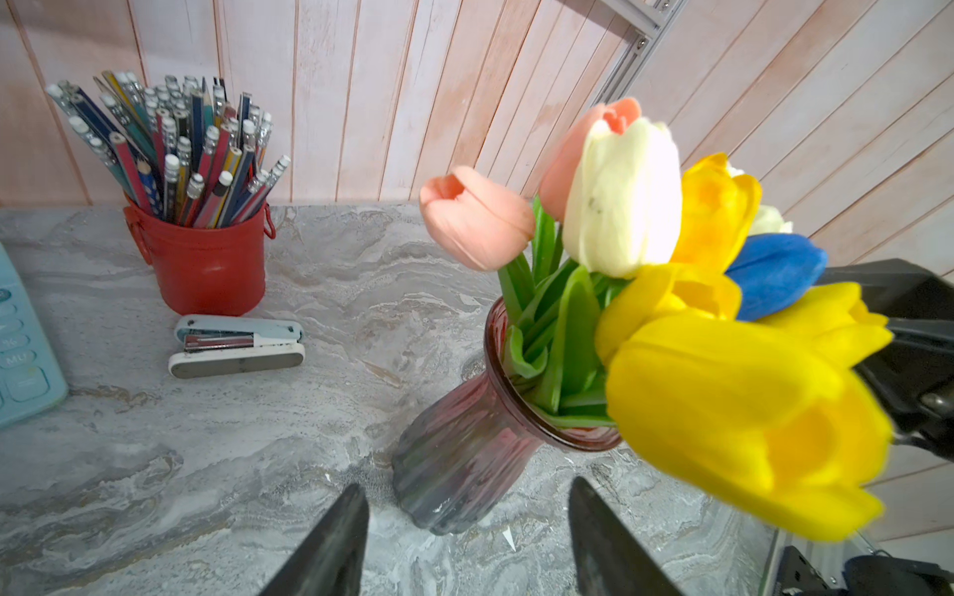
### If the pink tulip located at (478,218) were pushed sideways until it fit snugly against the yellow flower located at (720,197), which way would it travel in the photo, right or left?
a. right
b. left
a

### To get the blue tulip located at (780,263) sliding toward the pink tulip located at (478,218), which side of it do I hit, left or right, camera view?
a. left
b. right
b

### Which side of the gripper, from the camera's view, would a correct description put the blue tulip located at (780,263) on, left or right?
a. right
b. left
a

### Trimming one side off the image so that the yellow flower located at (720,197) stays in, which side goes, the right or left?
a. left
b. right
a

